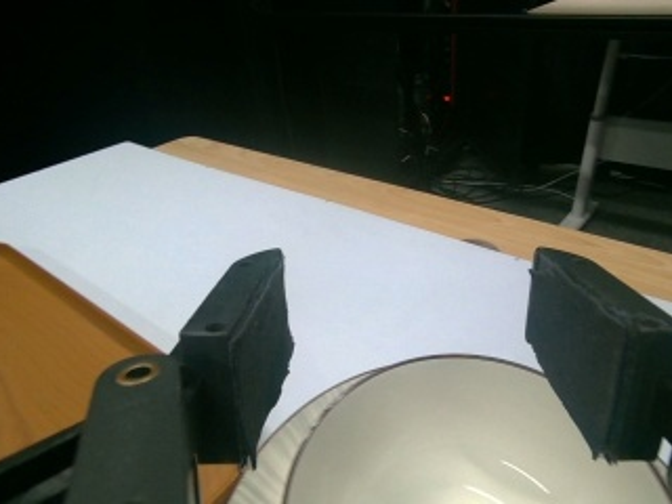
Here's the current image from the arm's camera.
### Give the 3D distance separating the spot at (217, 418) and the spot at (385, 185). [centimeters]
~47.5 centimeters

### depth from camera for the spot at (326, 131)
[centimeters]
~173.2 centimeters

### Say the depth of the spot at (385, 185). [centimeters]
~53.0 centimeters

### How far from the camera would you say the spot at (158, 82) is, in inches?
~49.0 inches

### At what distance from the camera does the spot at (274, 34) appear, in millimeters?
~1469 millimeters

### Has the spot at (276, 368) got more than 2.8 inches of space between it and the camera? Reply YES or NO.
YES

